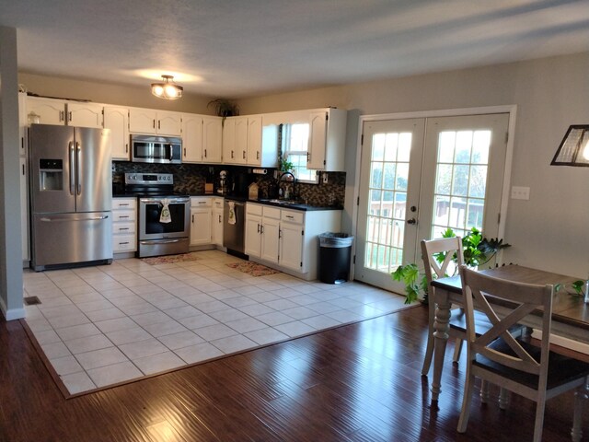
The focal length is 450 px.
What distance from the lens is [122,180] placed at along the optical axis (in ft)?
21.6

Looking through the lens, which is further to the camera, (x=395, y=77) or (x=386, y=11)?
(x=395, y=77)

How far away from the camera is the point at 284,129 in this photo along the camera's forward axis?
21.5 feet

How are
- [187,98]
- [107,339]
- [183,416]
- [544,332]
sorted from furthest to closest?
[187,98]
[107,339]
[183,416]
[544,332]

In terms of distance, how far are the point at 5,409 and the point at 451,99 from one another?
14.1ft

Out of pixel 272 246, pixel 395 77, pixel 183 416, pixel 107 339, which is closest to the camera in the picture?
pixel 183 416

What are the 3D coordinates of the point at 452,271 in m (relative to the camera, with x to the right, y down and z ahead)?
(1.57, 0.50, 4.49)

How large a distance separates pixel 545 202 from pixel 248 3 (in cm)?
283

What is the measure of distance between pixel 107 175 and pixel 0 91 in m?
2.15

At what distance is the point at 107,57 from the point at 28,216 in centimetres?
219

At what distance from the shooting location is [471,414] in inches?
107

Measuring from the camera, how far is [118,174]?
6559 mm

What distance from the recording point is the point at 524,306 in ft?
7.06

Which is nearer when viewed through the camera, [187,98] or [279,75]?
[279,75]

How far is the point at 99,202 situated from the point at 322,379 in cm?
395

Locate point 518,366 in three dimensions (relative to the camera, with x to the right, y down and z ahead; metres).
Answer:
(1.12, 0.73, 2.25)

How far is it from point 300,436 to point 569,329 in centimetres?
147

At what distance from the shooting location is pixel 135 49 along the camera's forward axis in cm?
413

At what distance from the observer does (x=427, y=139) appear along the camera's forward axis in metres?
4.64

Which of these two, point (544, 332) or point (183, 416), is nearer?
point (544, 332)

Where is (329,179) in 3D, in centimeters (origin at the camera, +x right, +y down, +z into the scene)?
(46, -54, 582)

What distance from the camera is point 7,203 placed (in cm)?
370

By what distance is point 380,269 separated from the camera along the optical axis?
5.28m
